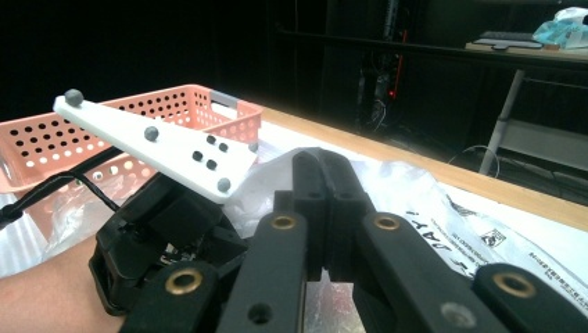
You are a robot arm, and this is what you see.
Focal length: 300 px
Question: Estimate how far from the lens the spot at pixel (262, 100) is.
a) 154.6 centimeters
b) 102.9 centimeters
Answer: a

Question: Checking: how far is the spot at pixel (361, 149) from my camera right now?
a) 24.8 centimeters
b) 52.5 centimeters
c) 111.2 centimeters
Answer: b

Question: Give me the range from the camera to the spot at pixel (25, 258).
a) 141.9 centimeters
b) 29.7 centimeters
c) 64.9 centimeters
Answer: b

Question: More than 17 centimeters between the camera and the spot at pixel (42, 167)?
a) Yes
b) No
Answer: a

